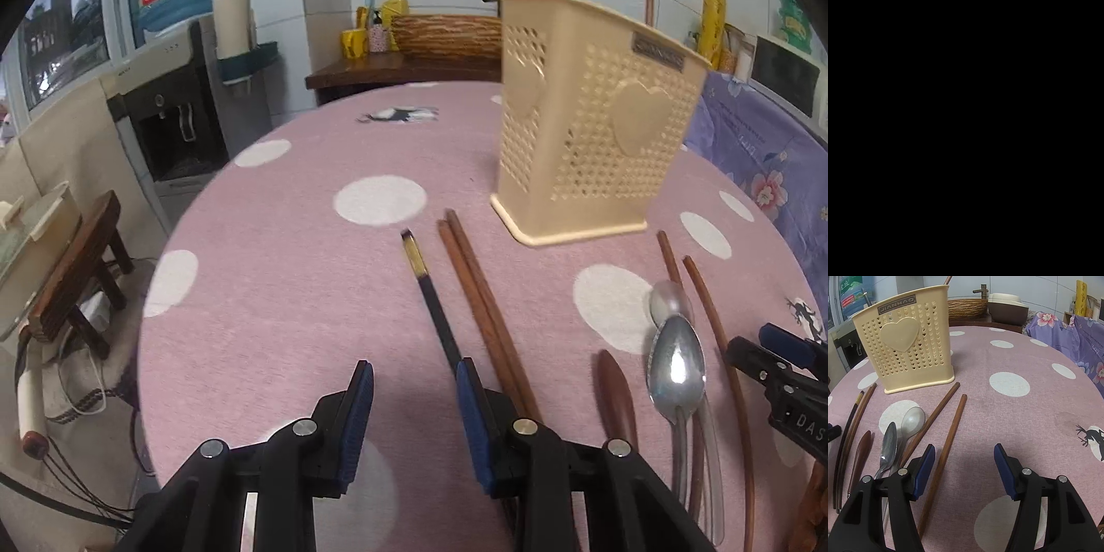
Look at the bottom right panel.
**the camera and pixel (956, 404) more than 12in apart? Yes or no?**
No

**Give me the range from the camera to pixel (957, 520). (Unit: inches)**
3.5

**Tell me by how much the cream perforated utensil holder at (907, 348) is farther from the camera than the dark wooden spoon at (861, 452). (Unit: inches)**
1.3

